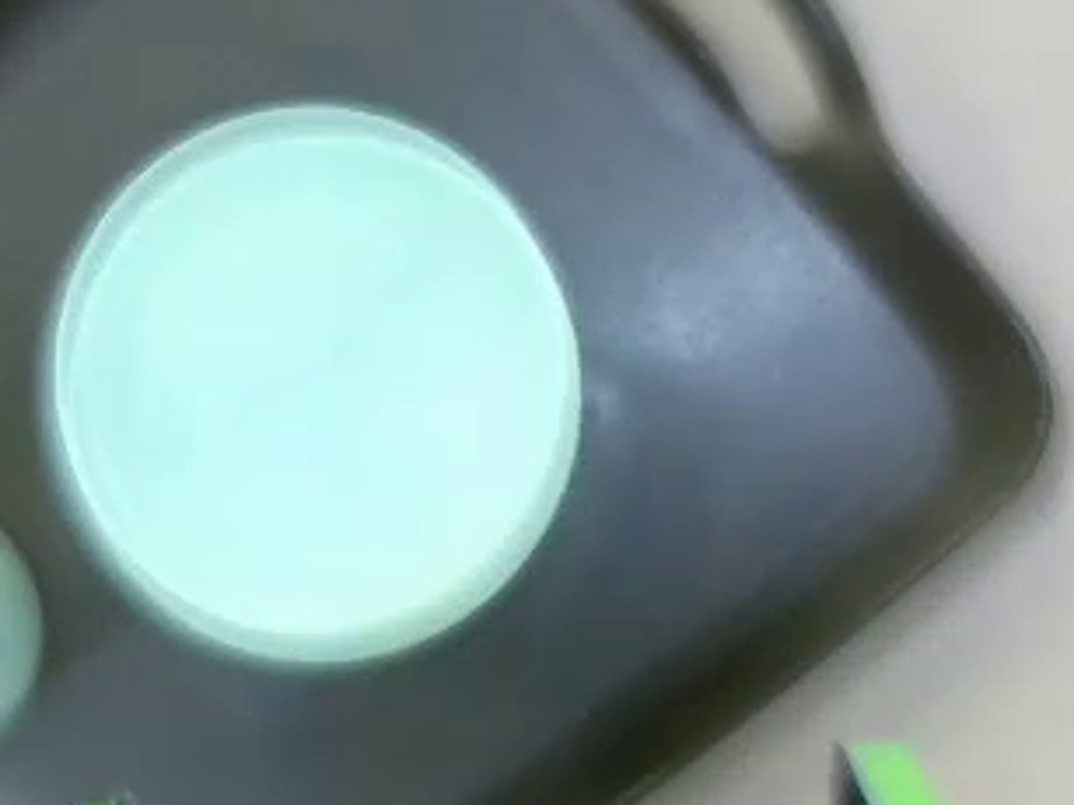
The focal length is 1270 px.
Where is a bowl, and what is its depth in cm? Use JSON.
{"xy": [316, 383], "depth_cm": 26.9}
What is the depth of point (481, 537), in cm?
25.8
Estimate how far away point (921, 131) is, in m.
0.295
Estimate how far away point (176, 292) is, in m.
0.276
